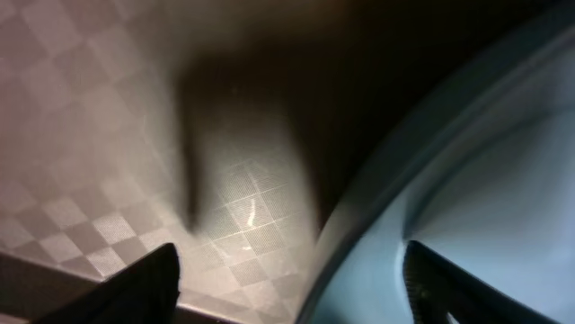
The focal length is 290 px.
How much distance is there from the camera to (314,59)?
8.3cm

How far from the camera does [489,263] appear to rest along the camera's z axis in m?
0.114

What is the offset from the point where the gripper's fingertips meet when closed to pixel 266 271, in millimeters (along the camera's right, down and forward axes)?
(-7, 9, 20)

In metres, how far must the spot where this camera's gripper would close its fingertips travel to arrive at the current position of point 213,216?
0.031

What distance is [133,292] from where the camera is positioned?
70 mm

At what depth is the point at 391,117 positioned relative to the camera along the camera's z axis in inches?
3.54

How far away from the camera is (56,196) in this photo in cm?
10.0

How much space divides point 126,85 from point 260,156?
0.045 metres

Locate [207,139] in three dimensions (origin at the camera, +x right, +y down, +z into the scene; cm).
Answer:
(-2.5, -0.7, 9.2)

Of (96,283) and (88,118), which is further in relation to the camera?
(96,283)

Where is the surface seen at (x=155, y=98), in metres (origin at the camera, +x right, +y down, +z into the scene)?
(-0.039, -0.019, 0.087)

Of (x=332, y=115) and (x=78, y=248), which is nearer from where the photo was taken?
(x=332, y=115)

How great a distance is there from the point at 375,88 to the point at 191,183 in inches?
2.60

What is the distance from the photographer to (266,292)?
11.9cm

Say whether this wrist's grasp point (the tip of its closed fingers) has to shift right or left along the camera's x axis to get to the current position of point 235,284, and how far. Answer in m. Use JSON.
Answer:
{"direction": "left", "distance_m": 0.020}

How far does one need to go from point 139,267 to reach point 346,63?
7.9cm

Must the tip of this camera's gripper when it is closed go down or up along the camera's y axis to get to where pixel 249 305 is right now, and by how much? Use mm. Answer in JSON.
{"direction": "down", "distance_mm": 26}

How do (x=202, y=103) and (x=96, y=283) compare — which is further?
(x=96, y=283)

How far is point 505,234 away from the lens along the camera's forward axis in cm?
10.9

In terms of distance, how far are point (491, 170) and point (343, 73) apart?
0.201 ft

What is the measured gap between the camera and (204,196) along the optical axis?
0.100 m

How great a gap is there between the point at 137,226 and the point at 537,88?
0.137 m

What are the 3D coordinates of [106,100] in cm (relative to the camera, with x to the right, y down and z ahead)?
(-5.3, -1.8, 8.7)

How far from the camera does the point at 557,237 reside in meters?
0.109
